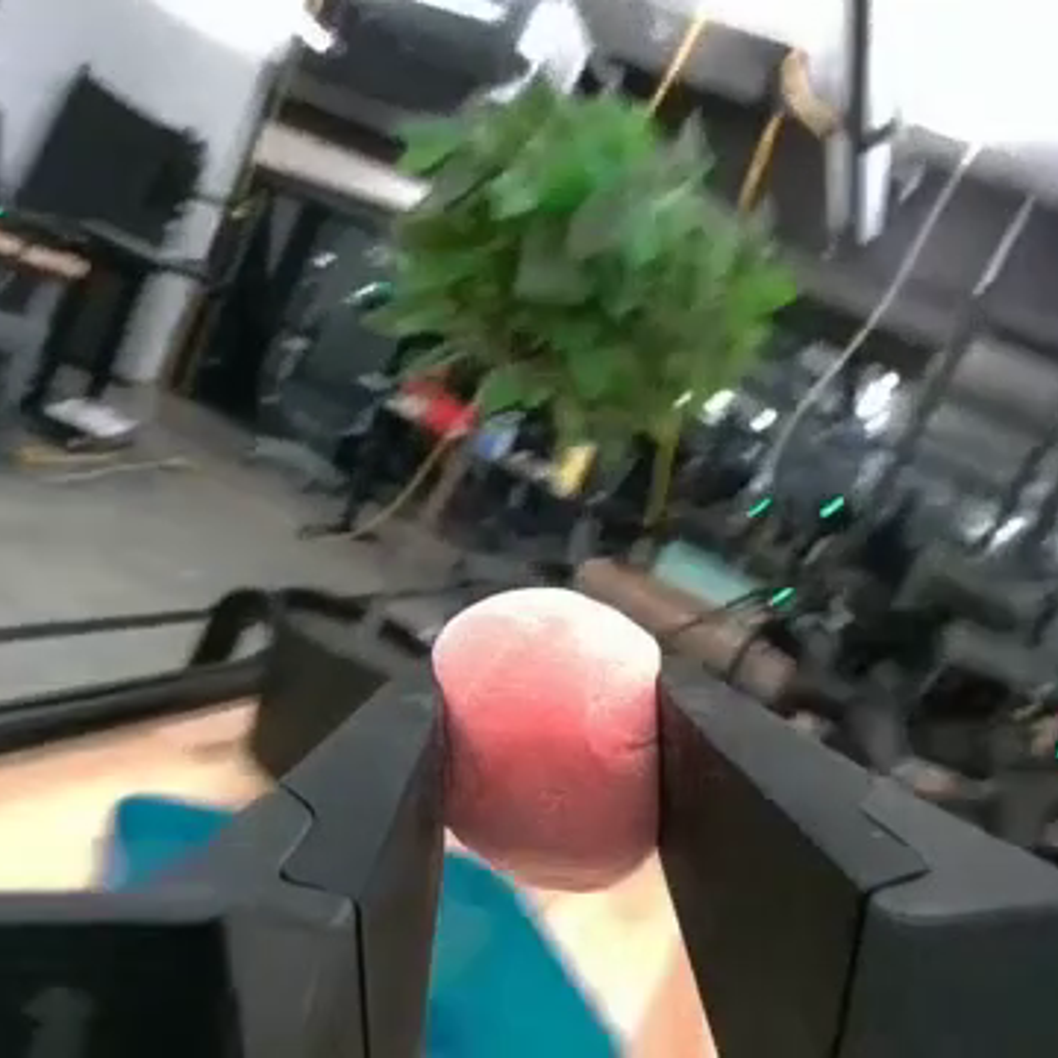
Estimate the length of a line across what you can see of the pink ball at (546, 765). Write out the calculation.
True size ≈ 3.2 cm
Endpoints: (546, 589), (546, 886)
Size in the image = 886 - 589 = 297 px
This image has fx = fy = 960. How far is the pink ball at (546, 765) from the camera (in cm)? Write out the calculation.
Distance from the camera = focal length * true size / size in the image = 960 * 3.2 / 297 = 10.3 cm
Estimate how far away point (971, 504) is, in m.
4.129
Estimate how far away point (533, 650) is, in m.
0.100
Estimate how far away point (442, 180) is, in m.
0.479
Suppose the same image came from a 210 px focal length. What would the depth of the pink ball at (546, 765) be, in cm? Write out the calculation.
Distance from the camera = focal length * true size / size in the image = 210 * 3.2 / 297 = 2.3 cm
